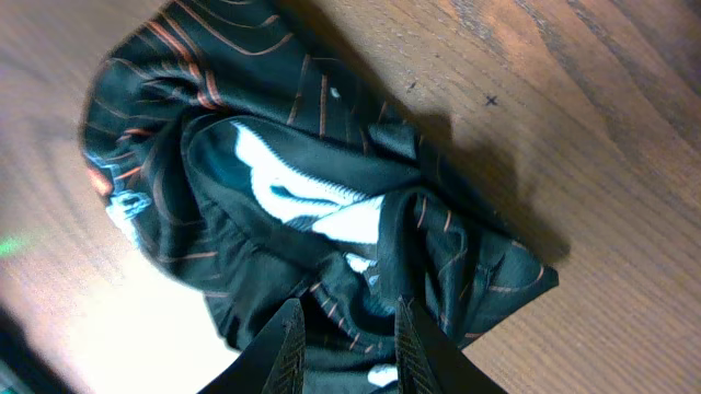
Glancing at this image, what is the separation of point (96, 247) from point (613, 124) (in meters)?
0.32

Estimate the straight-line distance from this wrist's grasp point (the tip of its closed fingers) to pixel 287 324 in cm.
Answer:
2.3

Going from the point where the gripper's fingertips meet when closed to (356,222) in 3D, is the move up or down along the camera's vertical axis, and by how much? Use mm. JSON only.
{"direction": "up", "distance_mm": 23}

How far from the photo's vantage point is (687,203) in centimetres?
15.5

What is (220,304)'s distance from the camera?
18.4 cm

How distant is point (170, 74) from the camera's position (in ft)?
0.52

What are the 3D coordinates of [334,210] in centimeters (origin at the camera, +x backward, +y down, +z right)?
(-15.3, 0.7, -0.5)

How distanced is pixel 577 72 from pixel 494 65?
1.39 inches

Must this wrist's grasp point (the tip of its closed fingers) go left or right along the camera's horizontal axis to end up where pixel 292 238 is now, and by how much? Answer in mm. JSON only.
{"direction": "left", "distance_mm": 25}

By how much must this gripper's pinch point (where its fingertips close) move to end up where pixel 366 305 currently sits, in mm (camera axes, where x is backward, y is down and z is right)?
(-60, 13, 9)

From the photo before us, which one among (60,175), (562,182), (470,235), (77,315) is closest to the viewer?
(470,235)

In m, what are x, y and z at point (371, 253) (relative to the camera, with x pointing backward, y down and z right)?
(-0.151, 0.025, 0.010)

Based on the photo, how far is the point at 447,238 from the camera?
0.14 m

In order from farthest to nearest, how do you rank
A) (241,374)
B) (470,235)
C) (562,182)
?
(562,182) → (470,235) → (241,374)

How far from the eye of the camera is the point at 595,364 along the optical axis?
177 millimetres

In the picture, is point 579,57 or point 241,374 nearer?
point 241,374

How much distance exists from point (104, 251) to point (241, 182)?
6.23 inches

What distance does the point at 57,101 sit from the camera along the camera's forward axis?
238 mm

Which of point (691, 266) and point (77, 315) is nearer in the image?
point (691, 266)

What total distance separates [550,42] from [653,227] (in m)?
0.10

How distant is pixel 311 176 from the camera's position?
0.493ft

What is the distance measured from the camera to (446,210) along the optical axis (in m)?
0.14

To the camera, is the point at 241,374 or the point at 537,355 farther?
the point at 537,355

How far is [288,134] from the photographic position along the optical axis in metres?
0.15

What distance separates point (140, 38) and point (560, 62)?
0.636 feet

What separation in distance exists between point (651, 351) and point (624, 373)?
1.6 centimetres

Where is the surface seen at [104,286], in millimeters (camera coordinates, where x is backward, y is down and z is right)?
(-257, 66, -177)
